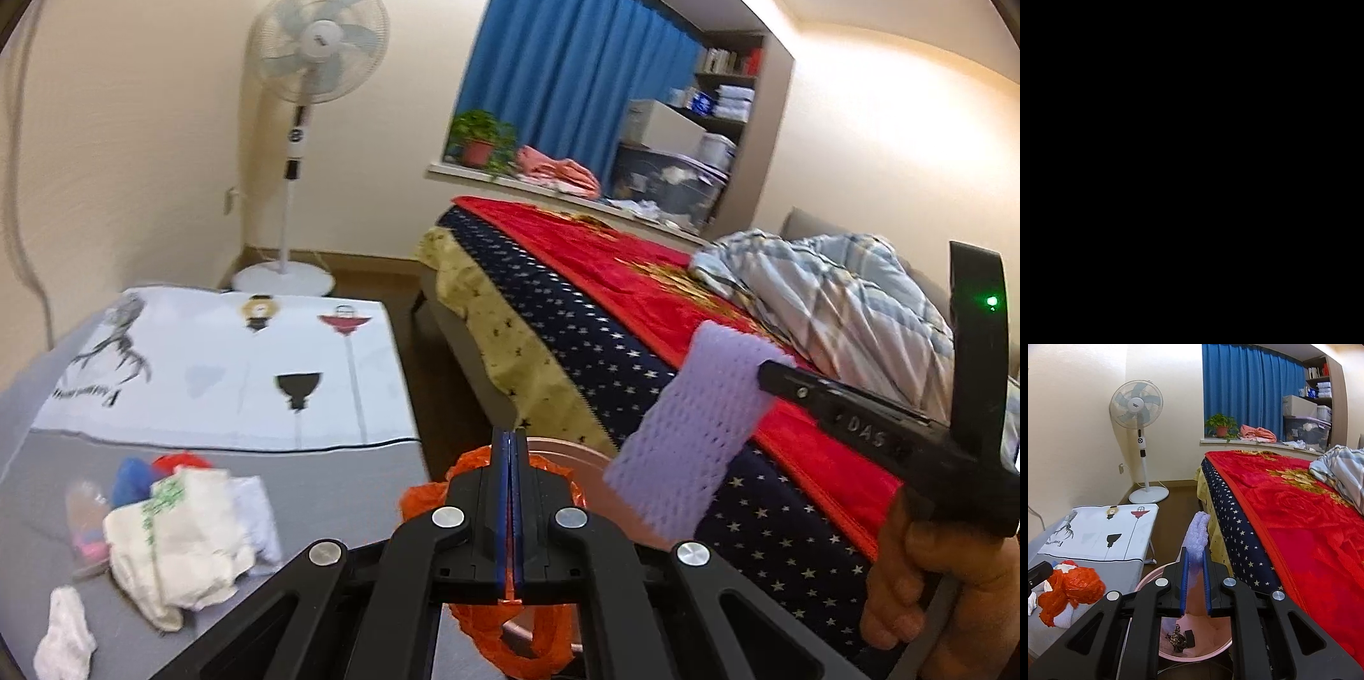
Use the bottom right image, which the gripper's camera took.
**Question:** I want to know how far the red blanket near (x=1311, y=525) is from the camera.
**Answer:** 28.0 centimetres

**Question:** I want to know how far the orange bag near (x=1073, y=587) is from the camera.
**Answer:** 14.0 centimetres

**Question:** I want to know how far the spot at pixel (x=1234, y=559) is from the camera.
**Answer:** 34.6 centimetres

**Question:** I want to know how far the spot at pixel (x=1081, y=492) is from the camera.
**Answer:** 73.0 centimetres

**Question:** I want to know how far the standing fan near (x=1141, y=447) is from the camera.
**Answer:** 126.0 centimetres

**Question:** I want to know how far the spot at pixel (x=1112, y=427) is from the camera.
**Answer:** 105.8 centimetres

